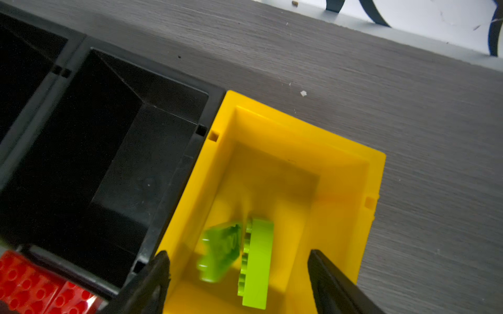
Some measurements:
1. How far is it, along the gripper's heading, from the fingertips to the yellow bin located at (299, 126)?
Around 2.3 inches forward.
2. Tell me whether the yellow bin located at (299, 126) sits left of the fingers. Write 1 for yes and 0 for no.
0
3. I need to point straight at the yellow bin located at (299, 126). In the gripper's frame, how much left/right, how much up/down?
You'd move 1.7 inches right and 2.0 inches up.
